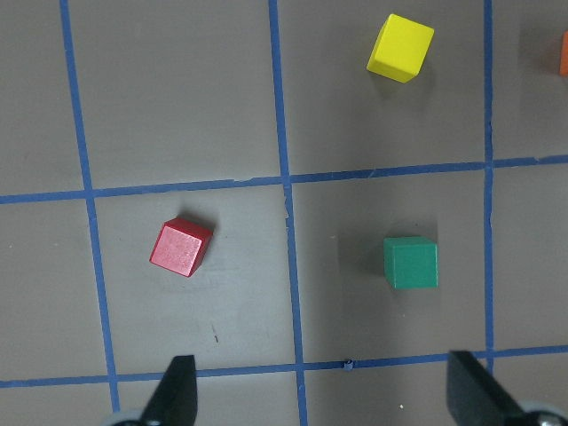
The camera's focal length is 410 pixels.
To pan the camera from the green block near 411,256 toward the red block near 182,243, which way should it turn, left or right? -> left
Which edge should a side-to-side scan start from, right or left, if the red block near 182,243 is meant to come ahead of the yellow block near 403,40? -> left
Going from the bottom of the image toward the top, which do you get to later: the green block near 411,256 or the yellow block near 403,40? -> the yellow block
